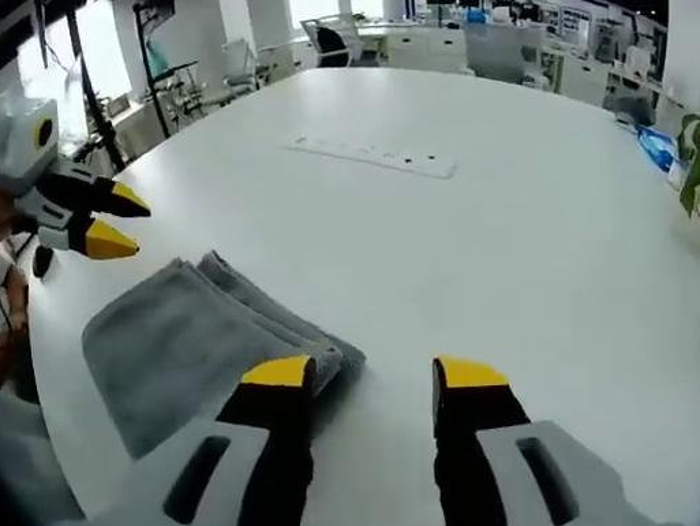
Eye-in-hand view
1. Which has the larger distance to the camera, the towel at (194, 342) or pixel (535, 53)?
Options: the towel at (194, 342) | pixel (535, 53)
pixel (535, 53)
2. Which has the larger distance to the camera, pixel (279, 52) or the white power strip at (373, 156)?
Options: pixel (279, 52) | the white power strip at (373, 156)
pixel (279, 52)
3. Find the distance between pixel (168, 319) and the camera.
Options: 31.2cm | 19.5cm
19.5cm
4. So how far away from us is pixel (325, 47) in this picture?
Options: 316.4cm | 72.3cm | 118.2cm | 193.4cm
193.4cm
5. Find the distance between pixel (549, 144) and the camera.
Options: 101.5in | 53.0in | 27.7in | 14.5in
14.5in
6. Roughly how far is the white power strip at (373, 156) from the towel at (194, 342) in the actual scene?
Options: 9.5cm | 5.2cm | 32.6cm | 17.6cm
32.6cm
